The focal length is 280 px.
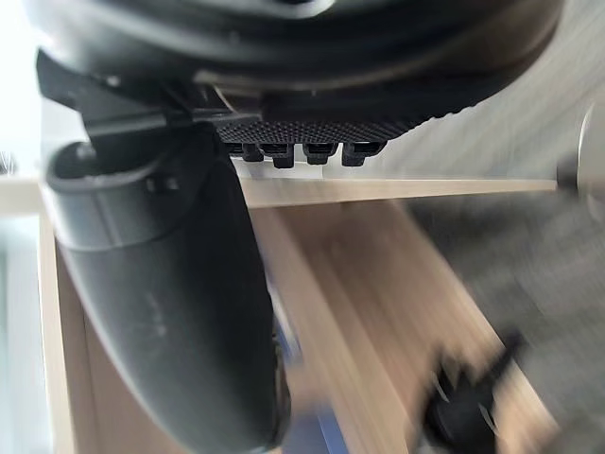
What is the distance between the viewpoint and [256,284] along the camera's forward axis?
0.069 metres

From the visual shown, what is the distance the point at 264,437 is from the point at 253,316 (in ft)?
0.116

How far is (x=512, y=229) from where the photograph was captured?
0.674 metres

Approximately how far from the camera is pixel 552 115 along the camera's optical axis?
23.51 inches

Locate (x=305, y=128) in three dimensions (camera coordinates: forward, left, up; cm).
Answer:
(7.0, 0.0, 2.5)

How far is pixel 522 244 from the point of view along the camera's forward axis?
661mm

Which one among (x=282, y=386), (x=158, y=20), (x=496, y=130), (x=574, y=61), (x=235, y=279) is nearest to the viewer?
(x=158, y=20)

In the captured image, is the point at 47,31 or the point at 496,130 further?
the point at 496,130

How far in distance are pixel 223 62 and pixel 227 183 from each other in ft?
0.073

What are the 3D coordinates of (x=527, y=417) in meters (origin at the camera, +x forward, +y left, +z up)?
(0.645, -0.502, -0.427)

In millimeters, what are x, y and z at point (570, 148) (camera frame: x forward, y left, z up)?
(580, -535, 166)

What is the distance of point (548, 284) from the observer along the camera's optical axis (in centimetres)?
63.0

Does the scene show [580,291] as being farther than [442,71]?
Yes

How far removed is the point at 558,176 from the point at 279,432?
2.510ft

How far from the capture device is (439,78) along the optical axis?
51 millimetres

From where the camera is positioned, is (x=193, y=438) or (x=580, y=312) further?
(x=580, y=312)

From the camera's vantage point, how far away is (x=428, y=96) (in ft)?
0.180

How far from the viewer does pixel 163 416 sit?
0.064 meters

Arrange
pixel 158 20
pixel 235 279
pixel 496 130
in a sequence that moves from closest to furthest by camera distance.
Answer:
pixel 158 20
pixel 235 279
pixel 496 130

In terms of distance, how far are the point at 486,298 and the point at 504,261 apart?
0.105 m

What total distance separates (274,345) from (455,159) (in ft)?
2.692

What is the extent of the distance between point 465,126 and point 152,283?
2.800 feet

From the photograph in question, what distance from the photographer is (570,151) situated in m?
0.581
